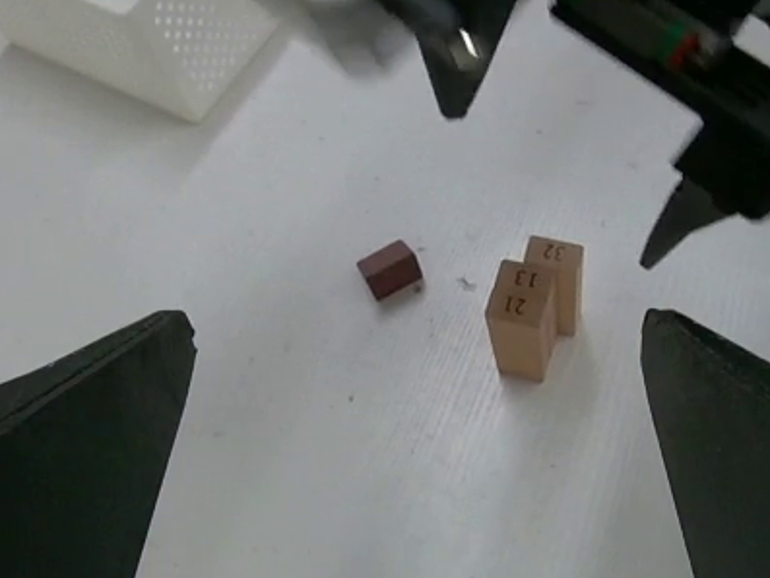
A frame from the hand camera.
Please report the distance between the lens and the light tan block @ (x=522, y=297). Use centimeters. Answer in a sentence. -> It's about 33cm away.
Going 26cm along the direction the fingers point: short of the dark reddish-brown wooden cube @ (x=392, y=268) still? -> No.
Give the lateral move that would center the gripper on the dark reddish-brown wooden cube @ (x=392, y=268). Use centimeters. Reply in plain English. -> 2cm left to line up with the dark reddish-brown wooden cube @ (x=392, y=268).
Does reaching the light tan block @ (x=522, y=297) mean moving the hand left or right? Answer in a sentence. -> I'd say right.
